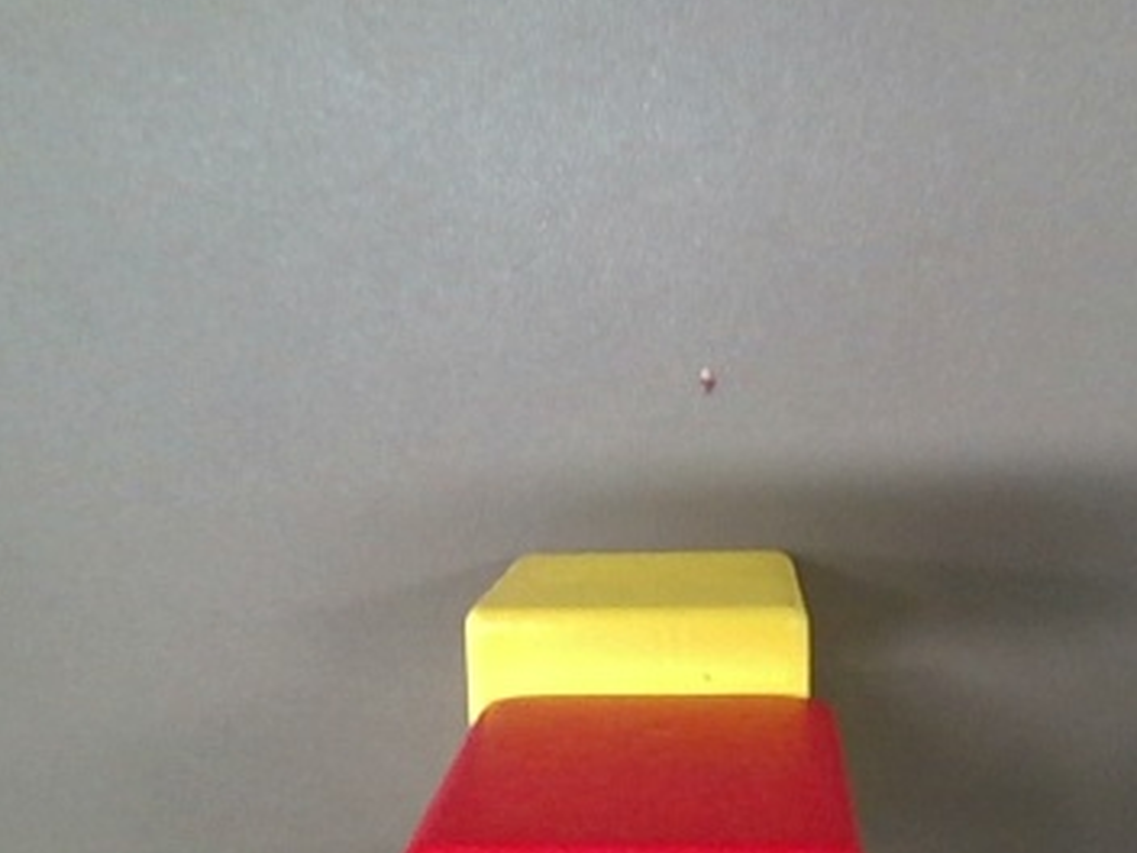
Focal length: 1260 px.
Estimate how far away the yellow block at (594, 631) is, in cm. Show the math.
Physical size ~ 4.8 cm
Edges: (468, 640), (809, 617)
Apparent size = sqrt((809 - 468)**2 + (640 - 617)**2) = 342 px
Distance from the camera = focal length * physical size / apparent size = 1260 * 4.8 / 342 = 17.7 cm
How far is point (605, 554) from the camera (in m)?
0.22
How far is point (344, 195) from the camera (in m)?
0.21
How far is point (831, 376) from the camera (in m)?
0.22
